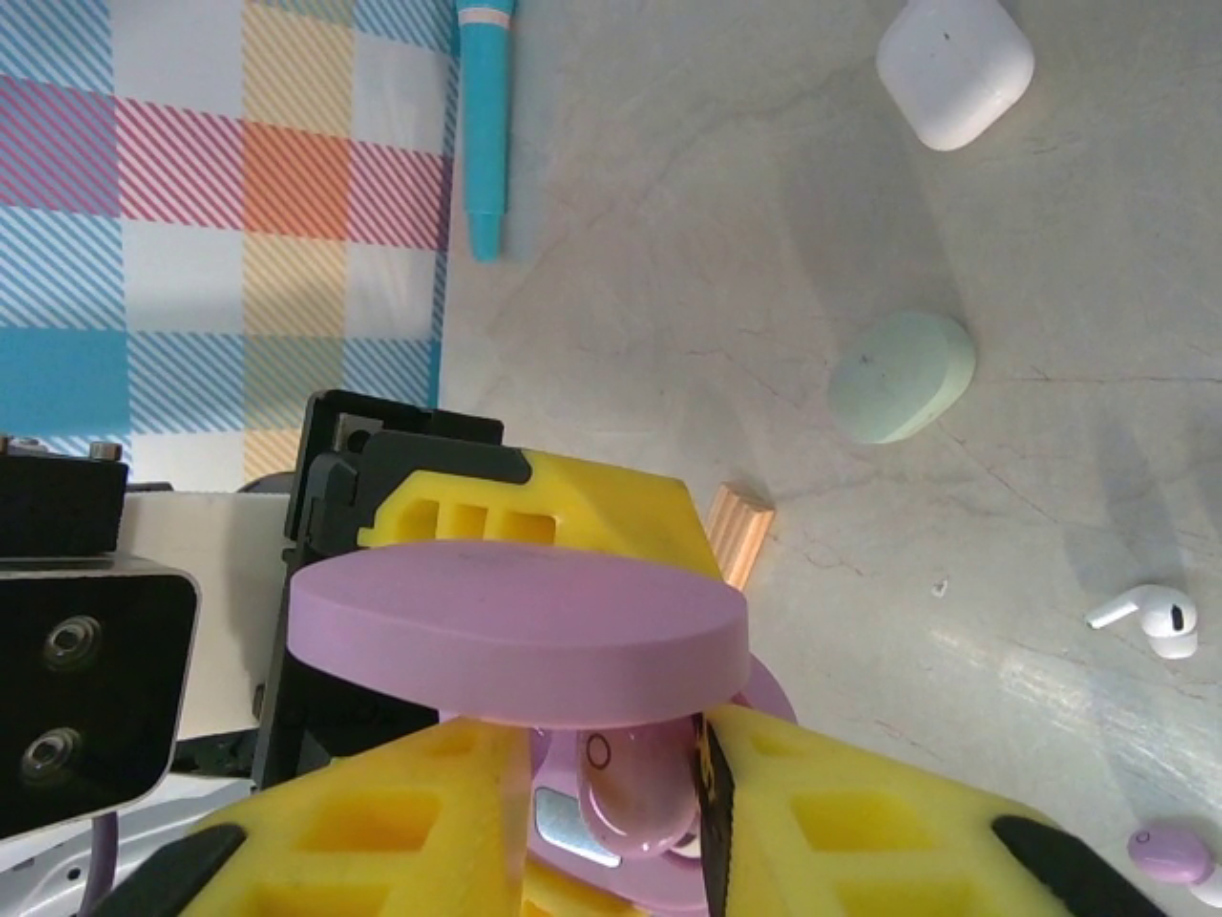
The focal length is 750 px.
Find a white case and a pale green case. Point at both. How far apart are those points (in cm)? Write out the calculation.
White case: at (955, 65), depth ≈ 26.6 cm
Pale green case: at (902, 375), depth ≈ 28.5 cm
Difference in the image plane ≈ 10.9 cm
Depth difference = 28.5 - 26.6 = 1.9 cm
Straight-line distance = sqrt(difference in the image plane^2 + depth difference^2) = sqrt(10.9^2 + 1.9^2) = 11.1 cm
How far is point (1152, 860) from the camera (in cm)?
23.7
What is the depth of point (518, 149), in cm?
56.2
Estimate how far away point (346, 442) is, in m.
0.16
